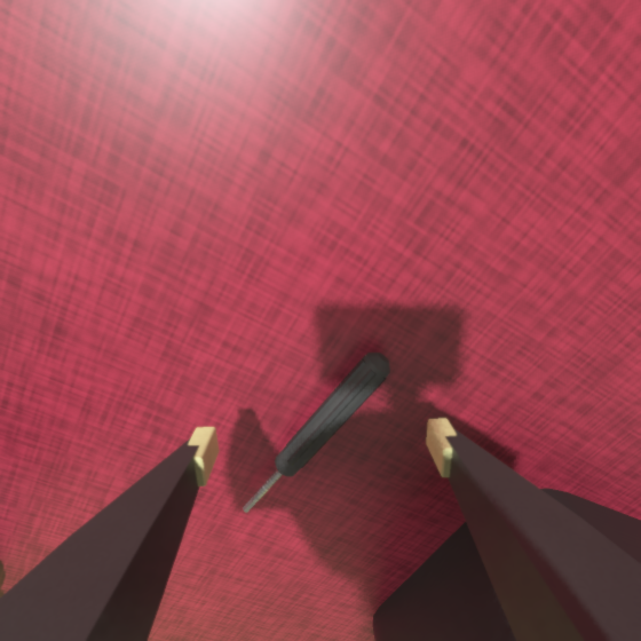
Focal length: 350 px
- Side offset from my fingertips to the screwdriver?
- 3 mm to the right
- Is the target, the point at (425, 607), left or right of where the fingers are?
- Right
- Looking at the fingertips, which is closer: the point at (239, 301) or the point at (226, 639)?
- The point at (239, 301)
